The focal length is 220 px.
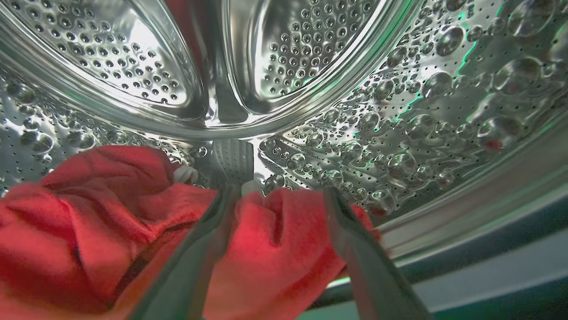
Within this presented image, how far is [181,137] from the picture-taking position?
0.992 ft

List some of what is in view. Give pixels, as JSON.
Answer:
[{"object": "clothes", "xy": [274, 240]}]
